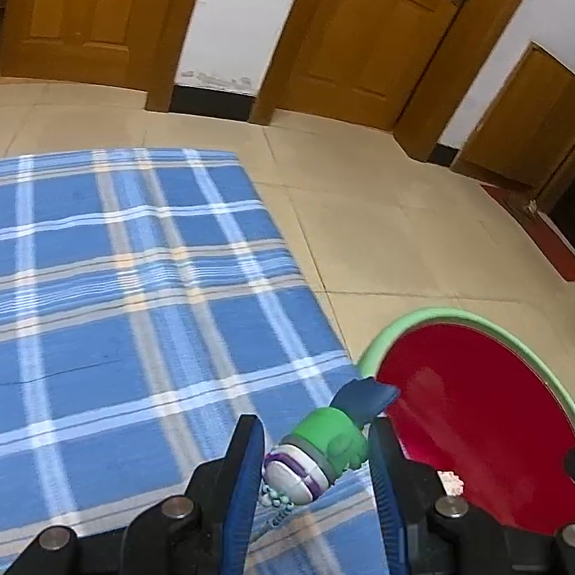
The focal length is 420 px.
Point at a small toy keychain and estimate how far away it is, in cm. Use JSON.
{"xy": [327, 443], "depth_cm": 11.8}
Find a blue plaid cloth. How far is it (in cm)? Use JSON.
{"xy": [11, 347], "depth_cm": 18.2}
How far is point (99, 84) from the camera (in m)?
1.47
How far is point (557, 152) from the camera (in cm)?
219.7
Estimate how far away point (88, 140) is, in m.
1.21
